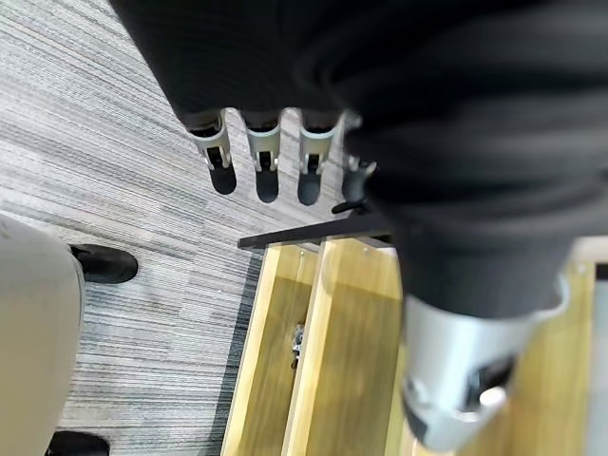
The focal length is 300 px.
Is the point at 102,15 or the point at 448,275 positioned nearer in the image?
the point at 448,275

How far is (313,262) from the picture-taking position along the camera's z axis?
672 millimetres

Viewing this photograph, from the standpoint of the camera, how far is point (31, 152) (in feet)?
1.61

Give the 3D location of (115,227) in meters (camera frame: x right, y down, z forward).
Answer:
(-0.366, -0.036, 0.557)

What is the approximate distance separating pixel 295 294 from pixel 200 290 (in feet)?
0.68

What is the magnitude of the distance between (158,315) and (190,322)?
2.58 inches

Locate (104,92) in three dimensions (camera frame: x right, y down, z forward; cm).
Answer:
(-38.5, -28.8, 55.0)

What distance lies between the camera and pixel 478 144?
1.76 inches

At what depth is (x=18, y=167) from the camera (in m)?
0.48

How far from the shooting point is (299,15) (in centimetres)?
4.9

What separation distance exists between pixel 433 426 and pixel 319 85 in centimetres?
7.9

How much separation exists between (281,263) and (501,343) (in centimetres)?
59.4

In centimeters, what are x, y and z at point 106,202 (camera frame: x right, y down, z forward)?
(-37.8, -8.1, 54.9)

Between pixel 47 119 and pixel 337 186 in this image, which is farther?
pixel 337 186

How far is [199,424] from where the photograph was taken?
63.5 centimetres

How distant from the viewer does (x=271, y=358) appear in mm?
617

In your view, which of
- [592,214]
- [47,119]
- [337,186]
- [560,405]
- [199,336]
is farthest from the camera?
[337,186]

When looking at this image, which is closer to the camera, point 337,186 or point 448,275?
point 448,275

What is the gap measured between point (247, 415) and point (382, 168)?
2.131ft

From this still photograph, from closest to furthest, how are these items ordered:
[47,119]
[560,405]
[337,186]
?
[560,405] → [47,119] → [337,186]

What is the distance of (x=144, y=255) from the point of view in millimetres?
584

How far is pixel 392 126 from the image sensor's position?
0.05 metres

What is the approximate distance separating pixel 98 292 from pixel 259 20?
630 millimetres
